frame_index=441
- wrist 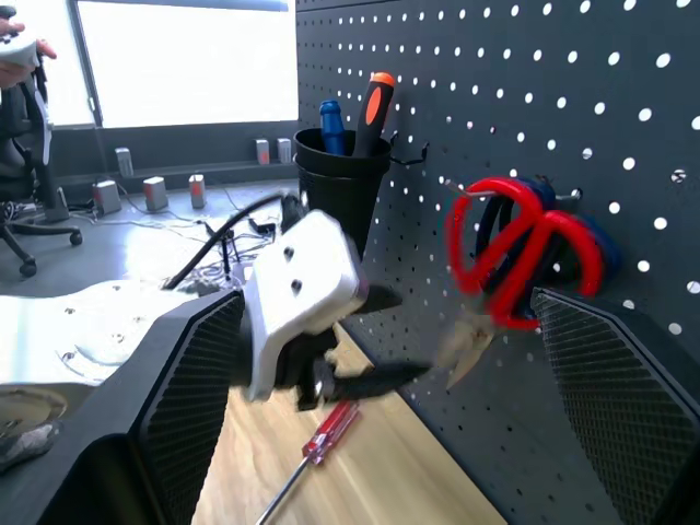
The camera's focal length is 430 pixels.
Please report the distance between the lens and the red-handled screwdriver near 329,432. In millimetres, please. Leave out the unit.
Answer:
420
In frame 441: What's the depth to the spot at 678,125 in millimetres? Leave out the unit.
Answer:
186
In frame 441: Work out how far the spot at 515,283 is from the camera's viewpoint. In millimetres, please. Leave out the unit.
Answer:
238
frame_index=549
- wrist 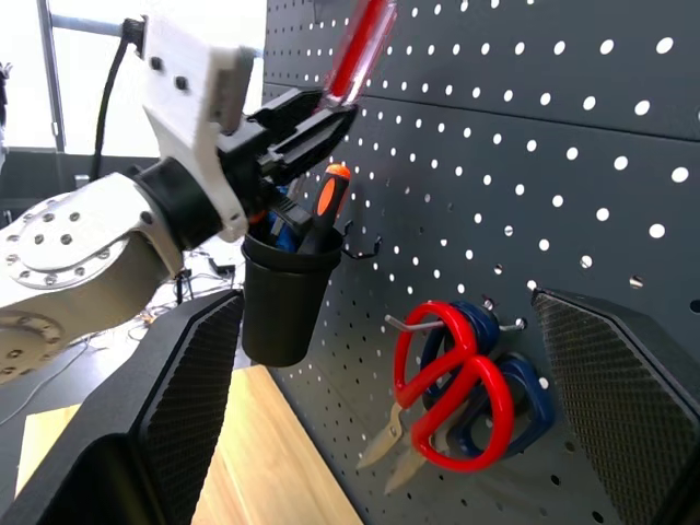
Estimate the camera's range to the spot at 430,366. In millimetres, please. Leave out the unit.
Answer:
221
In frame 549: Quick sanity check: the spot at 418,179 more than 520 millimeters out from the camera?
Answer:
No
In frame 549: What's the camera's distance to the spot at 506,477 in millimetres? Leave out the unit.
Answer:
244
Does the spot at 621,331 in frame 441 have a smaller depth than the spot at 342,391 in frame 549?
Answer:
Yes
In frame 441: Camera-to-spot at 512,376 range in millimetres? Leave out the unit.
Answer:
308
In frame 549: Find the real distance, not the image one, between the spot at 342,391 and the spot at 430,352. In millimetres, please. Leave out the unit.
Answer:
206
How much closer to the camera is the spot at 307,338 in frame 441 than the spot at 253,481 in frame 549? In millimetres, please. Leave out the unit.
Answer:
214
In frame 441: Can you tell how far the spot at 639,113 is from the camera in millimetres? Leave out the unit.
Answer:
199
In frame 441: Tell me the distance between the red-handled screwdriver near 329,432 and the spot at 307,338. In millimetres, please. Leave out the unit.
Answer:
235
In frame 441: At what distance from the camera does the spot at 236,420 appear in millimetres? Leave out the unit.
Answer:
438
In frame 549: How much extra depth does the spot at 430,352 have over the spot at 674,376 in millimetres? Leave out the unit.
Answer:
176
